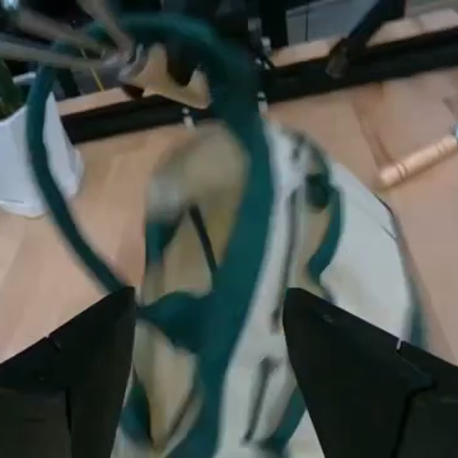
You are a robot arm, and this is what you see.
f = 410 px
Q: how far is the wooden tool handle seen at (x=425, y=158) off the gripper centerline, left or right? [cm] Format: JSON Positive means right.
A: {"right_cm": 25.4}
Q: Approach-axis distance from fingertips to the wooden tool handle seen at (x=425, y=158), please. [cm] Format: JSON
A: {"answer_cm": 33.0}
